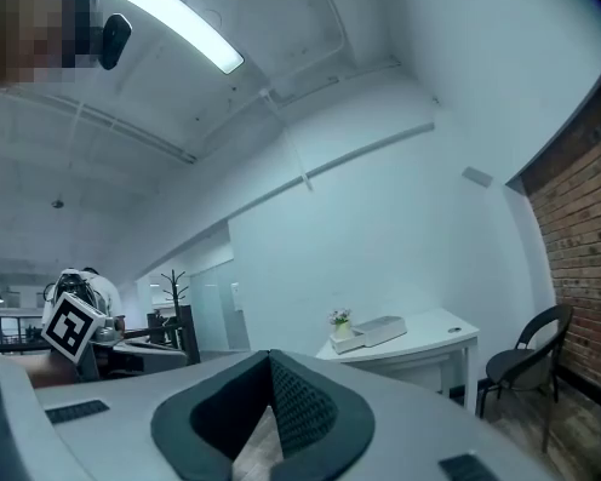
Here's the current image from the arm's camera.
Estimate, in the real 3D scene, the distance from the surface at column 225, row 195 to the surface at column 148, row 199. Answer in feet. Just the number.
8.3
Say the depth of the surface at column 285, row 344. Answer in feet. Just the number.
5.0
Tell me the distance from the camera to the surface at column 121, row 288. Answer in feet. Just the number.
11.3
Camera distance of the surface at column 142, row 273? Answer in feet. Just the number.
9.6
does the surface at column 368, row 241 sit further than 9 feet away from the lens
Yes or no?
No
